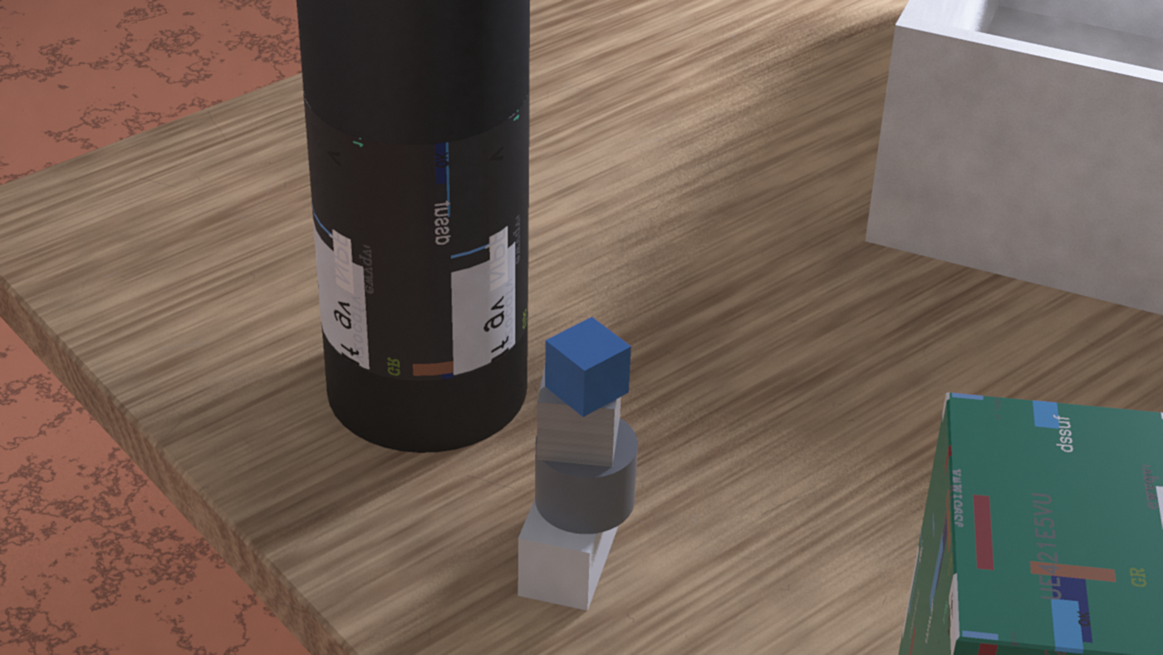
Q: whats closer to the camera the surface at (1044, 2) or the surface at (483, 426)
A: the surface at (483, 426)
Q: Answer this for the image: the surface at (536, 212) closer to the camera than the surface at (311, 124)?
A: no
Q: Measure the straight-line distance from the surface at (531, 420) to the cube @ (587, 366). Report lengths in cm.
A: ~14.9 cm
Q: From where this photo was taken, how far away is the cube @ (587, 366)? Report lengths in cm.
A: ~69.8 cm
